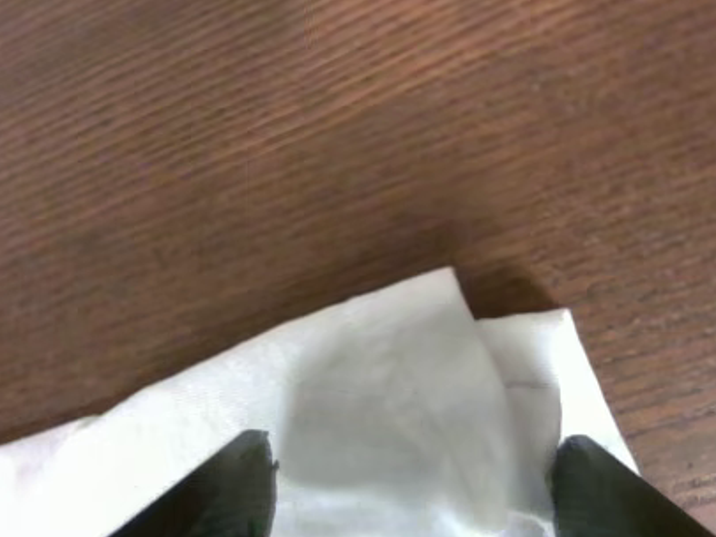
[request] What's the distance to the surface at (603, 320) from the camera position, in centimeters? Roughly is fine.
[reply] 11 centimeters.
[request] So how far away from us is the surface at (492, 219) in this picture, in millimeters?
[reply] It's roughly 112 millimeters from the lens.
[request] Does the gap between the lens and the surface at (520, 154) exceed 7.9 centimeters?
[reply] yes
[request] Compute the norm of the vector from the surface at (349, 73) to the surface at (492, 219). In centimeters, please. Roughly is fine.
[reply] Just about 4 centimeters.
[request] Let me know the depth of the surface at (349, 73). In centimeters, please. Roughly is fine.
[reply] Depth: 12 centimeters.
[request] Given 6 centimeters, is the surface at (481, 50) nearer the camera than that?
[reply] no
